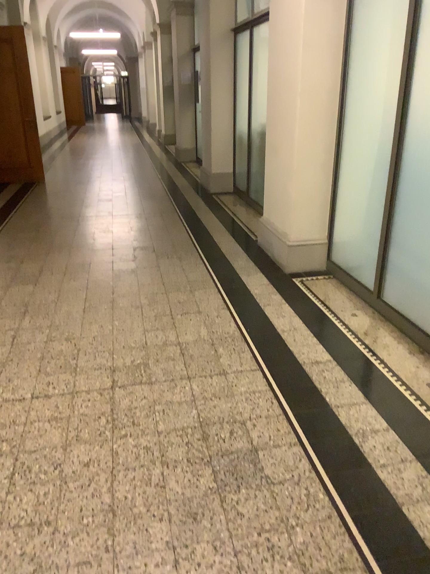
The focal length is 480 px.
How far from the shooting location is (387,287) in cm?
324

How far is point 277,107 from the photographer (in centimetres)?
368

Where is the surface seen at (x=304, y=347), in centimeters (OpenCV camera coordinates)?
(54, 38, 289)

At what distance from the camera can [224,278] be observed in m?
3.96

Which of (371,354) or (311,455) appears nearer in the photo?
(311,455)

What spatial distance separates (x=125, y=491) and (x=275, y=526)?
0.59m

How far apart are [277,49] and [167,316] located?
2.11 meters

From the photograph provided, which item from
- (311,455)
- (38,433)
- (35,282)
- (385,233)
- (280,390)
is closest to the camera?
(311,455)

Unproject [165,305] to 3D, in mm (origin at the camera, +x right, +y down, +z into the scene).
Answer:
(-364, 142, 3463)

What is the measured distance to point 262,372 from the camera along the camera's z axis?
264 cm

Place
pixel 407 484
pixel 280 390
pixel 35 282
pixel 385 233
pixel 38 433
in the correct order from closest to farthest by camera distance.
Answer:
1. pixel 407 484
2. pixel 38 433
3. pixel 280 390
4. pixel 385 233
5. pixel 35 282

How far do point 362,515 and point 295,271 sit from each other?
8.12 feet

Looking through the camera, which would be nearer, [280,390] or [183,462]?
[183,462]

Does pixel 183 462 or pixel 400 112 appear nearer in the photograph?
pixel 183 462

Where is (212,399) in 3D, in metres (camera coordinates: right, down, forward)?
(-0.02, 0.58, 2.42)

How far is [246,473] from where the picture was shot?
6.38 ft

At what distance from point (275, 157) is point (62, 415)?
2.62 metres

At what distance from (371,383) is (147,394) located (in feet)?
3.87

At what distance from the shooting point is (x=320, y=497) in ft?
5.98

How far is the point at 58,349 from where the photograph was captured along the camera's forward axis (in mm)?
2885

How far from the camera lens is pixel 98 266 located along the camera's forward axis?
166 inches

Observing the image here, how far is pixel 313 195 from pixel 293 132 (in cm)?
53

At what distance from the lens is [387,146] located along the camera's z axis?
2.98 m
